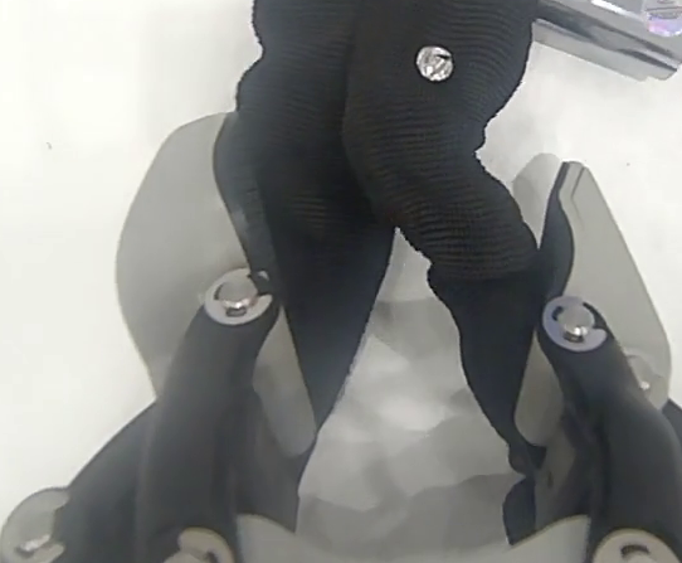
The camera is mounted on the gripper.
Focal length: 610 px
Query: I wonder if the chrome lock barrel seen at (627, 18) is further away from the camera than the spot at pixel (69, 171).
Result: No
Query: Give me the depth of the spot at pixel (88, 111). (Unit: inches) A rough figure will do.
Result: 6 in
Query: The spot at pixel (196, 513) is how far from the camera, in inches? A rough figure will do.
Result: 3 in
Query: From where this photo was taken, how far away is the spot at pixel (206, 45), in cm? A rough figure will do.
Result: 13 cm
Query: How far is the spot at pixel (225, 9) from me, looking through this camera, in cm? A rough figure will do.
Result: 13 cm
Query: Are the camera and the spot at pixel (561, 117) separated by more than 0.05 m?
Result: Yes
